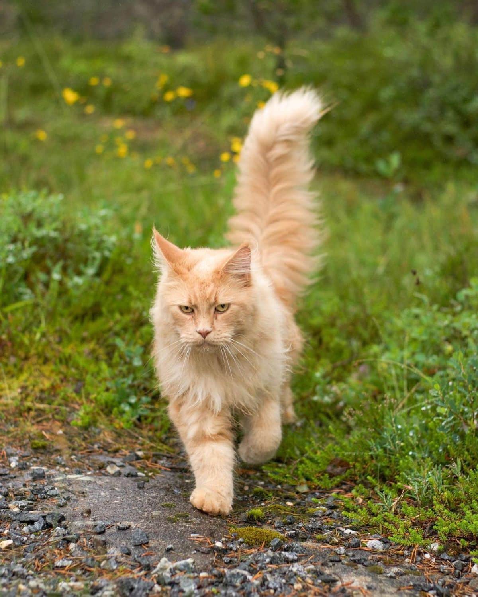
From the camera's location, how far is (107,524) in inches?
114

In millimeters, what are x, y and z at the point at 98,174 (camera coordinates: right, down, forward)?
(-1419, -1257, 6832)

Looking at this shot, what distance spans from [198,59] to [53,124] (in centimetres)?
282

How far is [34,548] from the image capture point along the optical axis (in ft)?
8.72

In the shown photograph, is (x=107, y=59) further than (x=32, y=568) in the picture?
Yes

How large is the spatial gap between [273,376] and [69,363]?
4.80 feet

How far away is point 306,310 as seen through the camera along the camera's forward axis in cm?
523

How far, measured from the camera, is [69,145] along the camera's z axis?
8.03m

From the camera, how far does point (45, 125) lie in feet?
28.6

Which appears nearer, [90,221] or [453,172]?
[90,221]

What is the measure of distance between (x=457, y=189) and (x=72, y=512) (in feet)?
20.9

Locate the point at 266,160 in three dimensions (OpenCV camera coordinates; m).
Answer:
(0.19, -0.93, 4.52)

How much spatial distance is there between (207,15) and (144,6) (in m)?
3.26

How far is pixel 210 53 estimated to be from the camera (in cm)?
1040

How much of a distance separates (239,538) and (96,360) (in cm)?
189

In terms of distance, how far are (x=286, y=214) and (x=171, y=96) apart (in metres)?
3.02

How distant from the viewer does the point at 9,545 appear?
267 cm

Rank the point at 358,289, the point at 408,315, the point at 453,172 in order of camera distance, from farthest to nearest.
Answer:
the point at 453,172, the point at 358,289, the point at 408,315

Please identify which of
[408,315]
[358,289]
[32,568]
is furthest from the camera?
[358,289]

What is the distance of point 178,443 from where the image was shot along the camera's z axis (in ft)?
13.4

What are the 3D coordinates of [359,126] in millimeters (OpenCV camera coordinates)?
(1681, -2403, 9406)

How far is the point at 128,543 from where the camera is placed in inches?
109

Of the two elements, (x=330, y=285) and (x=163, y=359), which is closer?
(x=163, y=359)
